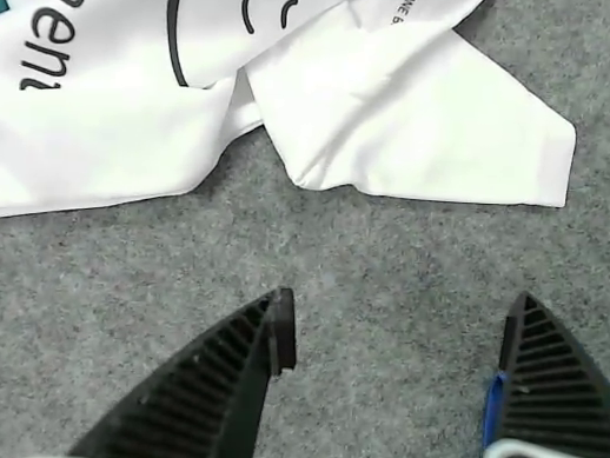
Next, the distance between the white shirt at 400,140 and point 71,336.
Going straight from the white shirt at 400,140 to point 71,336 covers 0.145 metres.
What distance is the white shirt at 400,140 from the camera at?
Looking through the camera, the white shirt at 400,140 is about 0.198 metres away.
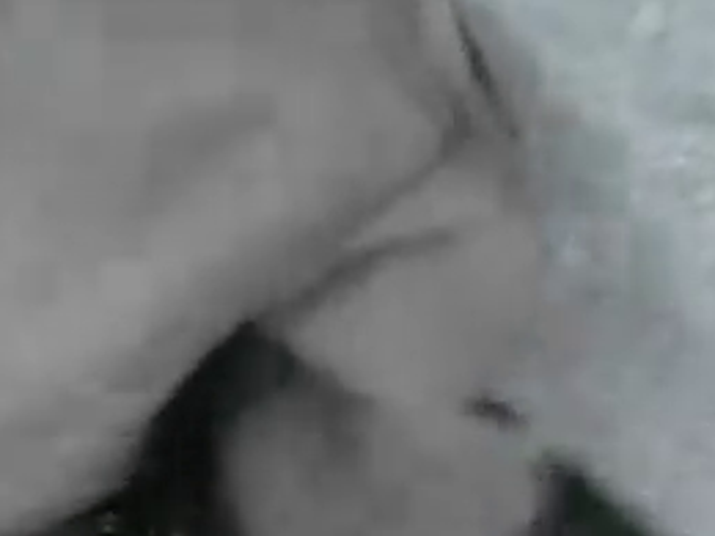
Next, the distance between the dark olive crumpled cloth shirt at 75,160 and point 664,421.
Going straight from the dark olive crumpled cloth shirt at 75,160 to point 664,421 covers 0.065 metres.
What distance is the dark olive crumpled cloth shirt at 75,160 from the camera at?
Looking through the camera, the dark olive crumpled cloth shirt at 75,160 is about 0.104 metres away.
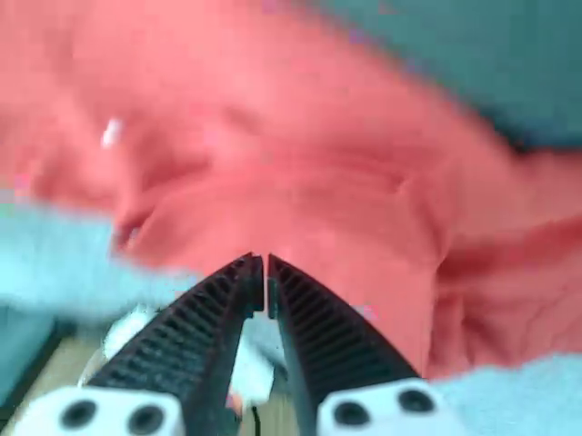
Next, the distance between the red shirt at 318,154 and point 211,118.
Going straight from the red shirt at 318,154 to point 211,118 covers 0.037 metres.
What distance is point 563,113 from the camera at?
Looking through the camera, point 563,113 is about 0.106 metres away.
